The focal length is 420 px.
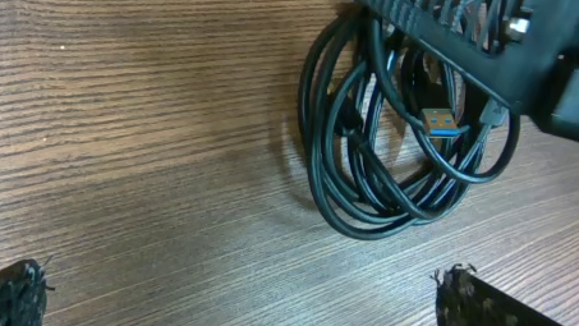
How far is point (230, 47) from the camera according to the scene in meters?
0.17

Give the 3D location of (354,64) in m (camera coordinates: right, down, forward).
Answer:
(0.032, -0.049, 0.206)

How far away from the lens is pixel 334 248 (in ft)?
0.74

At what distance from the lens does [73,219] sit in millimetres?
148

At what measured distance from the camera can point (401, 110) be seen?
205 mm

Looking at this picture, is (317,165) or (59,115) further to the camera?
(317,165)

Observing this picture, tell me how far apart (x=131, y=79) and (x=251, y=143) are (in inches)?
2.35

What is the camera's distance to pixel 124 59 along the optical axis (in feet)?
0.49

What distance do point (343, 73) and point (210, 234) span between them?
10.2 centimetres

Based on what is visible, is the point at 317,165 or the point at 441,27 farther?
the point at 317,165

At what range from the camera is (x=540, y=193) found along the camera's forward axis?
13.52 inches

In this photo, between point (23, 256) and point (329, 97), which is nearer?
point (23, 256)

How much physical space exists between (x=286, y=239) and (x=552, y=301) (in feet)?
0.98

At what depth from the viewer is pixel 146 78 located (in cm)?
15.5

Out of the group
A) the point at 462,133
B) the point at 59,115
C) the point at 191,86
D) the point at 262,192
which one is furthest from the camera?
the point at 462,133

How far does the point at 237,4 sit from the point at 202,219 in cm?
9.3

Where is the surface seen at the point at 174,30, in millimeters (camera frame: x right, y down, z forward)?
(-46, -53, 158)

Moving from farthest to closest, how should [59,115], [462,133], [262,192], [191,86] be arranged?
[462,133]
[262,192]
[191,86]
[59,115]

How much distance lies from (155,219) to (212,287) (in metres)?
0.04

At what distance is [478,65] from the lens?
0.14 m

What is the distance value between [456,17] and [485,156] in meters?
0.17

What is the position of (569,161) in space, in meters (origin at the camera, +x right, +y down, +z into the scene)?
(0.228, -0.002, 0.362)

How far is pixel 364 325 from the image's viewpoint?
0.821ft
